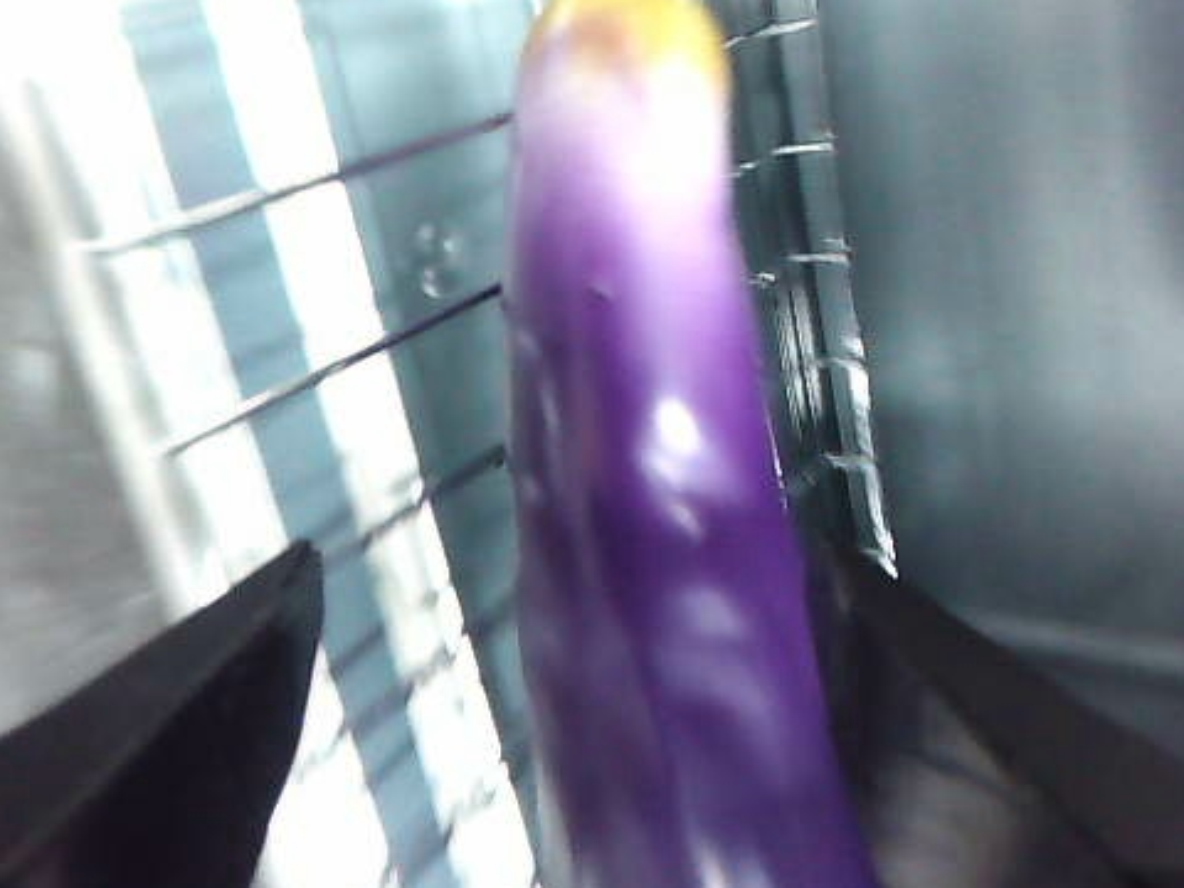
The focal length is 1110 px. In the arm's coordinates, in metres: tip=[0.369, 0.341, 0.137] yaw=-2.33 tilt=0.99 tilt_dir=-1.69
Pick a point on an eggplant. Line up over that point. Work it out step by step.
Eggplant: pixel (654, 460)
Spot straight below the gripper: (571, 574)
Error right in the picture ≈ 0.002 m
Error up in the picture ≈ 0.012 m
Picture right, in the arm's axes = (cos(yaw), sin(yaw)) = (cos(-2.33), sin(-2.33)) = (-0.688, -0.725)
Picture up, in the arm's axes = (-sin(yaw), cos(yaw)) = (0.725, -0.688)
Move = error right × picture right + error up × picture up = 0.002 × (-0.688, -0.725) + 0.012 × (0.725, -0.688) = (0.007, -0.010) m
Goal = tip + move = (0.369, 0.341) + (0.007, -0.010) = (0.376, 0.331) m
Distance to move = √(0.007² + (-0.010)²) = 0.012 m
Already lined up (within 0.02 m)? 0.012 < 0.02, so yes
